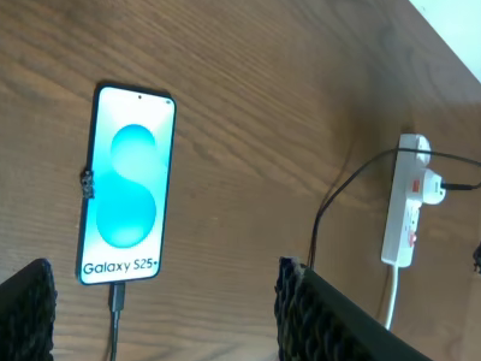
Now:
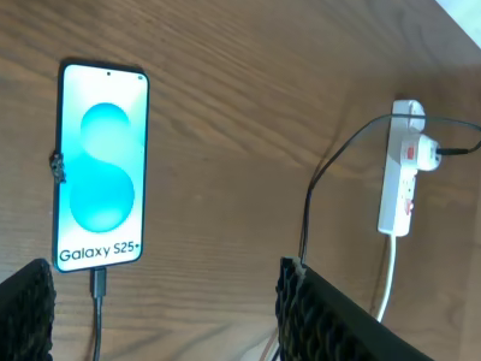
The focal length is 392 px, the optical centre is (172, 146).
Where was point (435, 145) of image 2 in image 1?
[440, 179]
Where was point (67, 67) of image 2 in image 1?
[103, 90]
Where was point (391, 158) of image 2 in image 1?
[396, 190]
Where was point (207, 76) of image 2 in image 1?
[228, 103]
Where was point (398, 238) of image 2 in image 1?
[401, 269]
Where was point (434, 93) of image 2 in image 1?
[439, 128]
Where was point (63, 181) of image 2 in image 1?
[91, 196]
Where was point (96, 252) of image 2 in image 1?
[117, 266]
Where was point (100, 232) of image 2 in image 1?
[122, 248]
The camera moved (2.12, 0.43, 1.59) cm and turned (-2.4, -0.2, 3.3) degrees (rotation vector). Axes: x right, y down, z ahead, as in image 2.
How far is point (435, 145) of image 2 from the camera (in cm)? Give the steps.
Match in image 1: (440, 179)
Lens distortion: small
Without the rotation = (440, 179) rotated by (2.4, 0.2, -3.3) degrees = (443, 147)
Disparity in x = 443 - 435 = 8 px, too small to triangulate
Estimated depth ≈ 55.6 cm
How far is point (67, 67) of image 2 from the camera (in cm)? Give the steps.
Match in image 1: (103, 90)
Lens distortion: small
Without the rotation = (103, 90) rotated by (2.4, 0.2, -3.3) degrees = (100, 77)
Disparity in x = 100 - 67 = 33 px
Pixels from centre = 100 - 172 = -72 px
Depth = (focal length × move right - pixels from centre × move ahead) / disparity = (392 × 2.12 - (-72) × 1.59) / 33 = (831.04 - (-114.48)) / 33 = 945.52 / 33 = 28.7 cm
